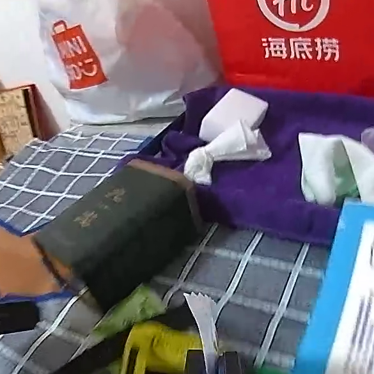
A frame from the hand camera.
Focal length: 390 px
Depth-wise, the surface at (x=69, y=60) or the surface at (x=323, y=83): which comes first?
the surface at (x=323, y=83)
Please verify whether the lens is less than 38 centimeters from the surface at (x=281, y=349).
yes
Find the distance between the surface at (x=141, y=125) and the camera.
56.1 centimeters
Guess how far the surface at (x=2, y=234) is from the lens.
42.6 centimeters
Of the two, the surface at (x=191, y=82) and the surface at (x=67, y=368), which one is farther back?
the surface at (x=191, y=82)
